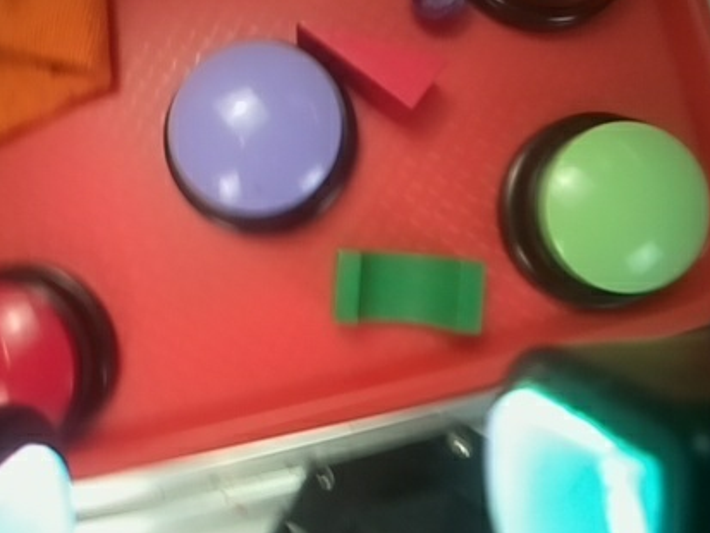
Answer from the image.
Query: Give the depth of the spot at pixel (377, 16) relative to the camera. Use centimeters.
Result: 26.7 centimeters
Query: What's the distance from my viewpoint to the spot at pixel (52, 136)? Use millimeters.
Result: 262 millimeters
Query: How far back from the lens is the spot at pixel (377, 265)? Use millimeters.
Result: 254 millimeters
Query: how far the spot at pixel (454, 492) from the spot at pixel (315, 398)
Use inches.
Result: 2.8 inches
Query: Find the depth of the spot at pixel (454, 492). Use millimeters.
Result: 252 millimeters
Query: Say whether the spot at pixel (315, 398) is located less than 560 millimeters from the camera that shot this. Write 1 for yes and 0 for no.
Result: 1
